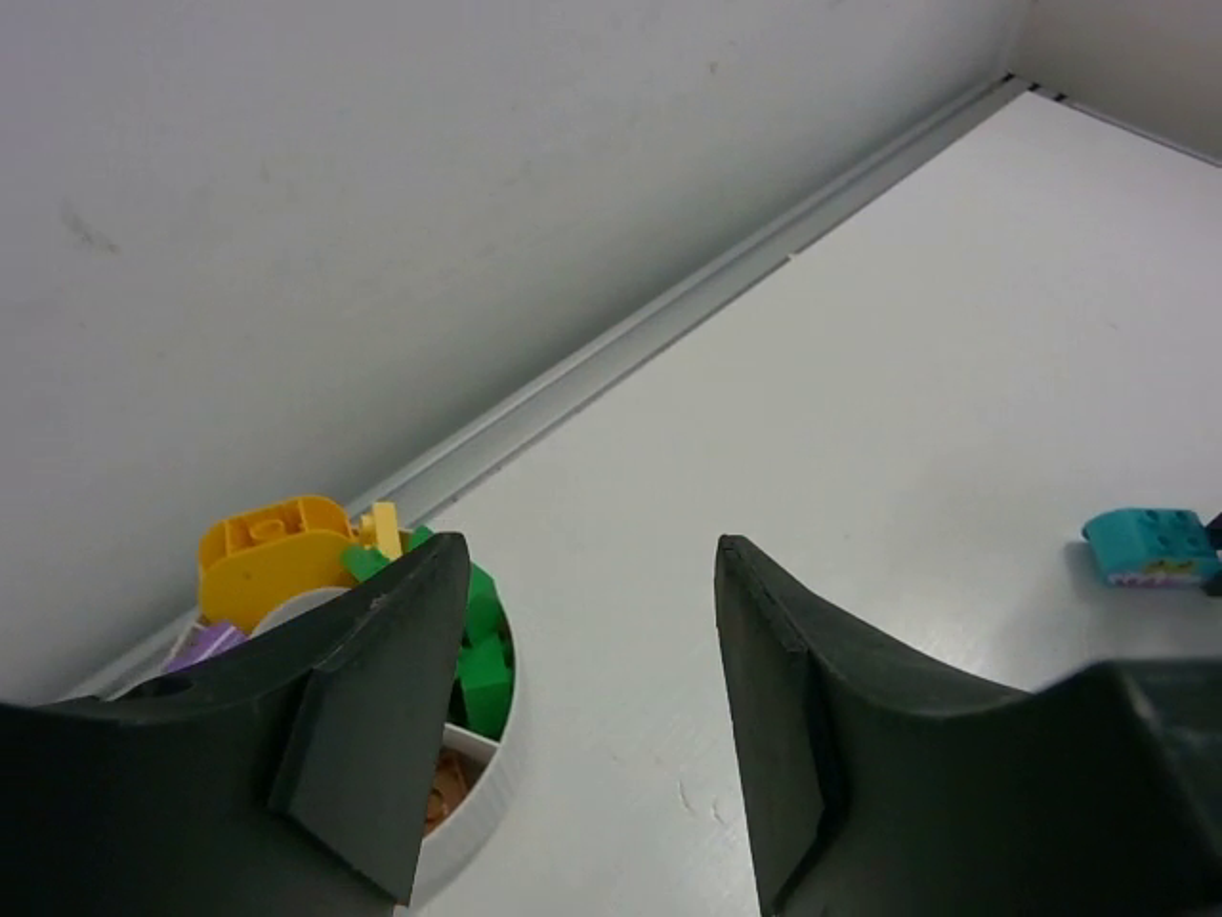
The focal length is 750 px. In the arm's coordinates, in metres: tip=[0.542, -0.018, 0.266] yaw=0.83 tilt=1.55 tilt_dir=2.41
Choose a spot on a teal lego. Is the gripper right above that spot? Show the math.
Teal lego: pixel (1150, 545)
Where the gripper would land: (620, 838)
Gap right in the picture ~ 0.293 m
Gap up in the picture ~ 0.139 m
Picture right, in the arm's axes = (cos(yaw), sin(yaw)) = (cos(0.83), sin(0.83)) = (0.675, 0.738)
Picture up, in the arm's axes = (-sin(yaw), cos(yaw)) = (-0.738, 0.675)
Move = gap right * picture right + gap up * picture up = 0.293 * (0.675, 0.738) + 0.139 * (-0.738, 0.675) = (0.095, 0.310) m
New position = tip + move = (0.542, -0.018) + (0.095, 0.310) = (0.637, 0.292) m
Length of the move = sqrt(0.095**2 + 0.310**2) = 0.324 m
Lined up (within 0.02 m)? 0.324 >= 0.02, so no
